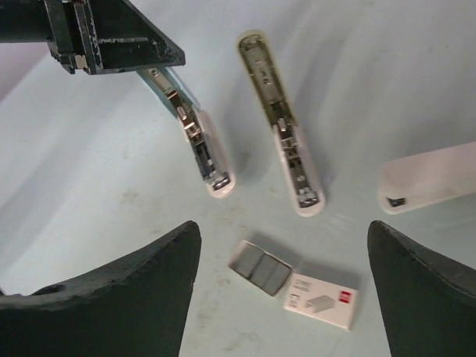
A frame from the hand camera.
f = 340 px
Seen from the wrist camera, the small white box near (323, 301) is offset from the fingertips by 0.032 metres right.
The along-axis distance from the fingertips to the small white box near (323, 301) works out to 0.019 metres.
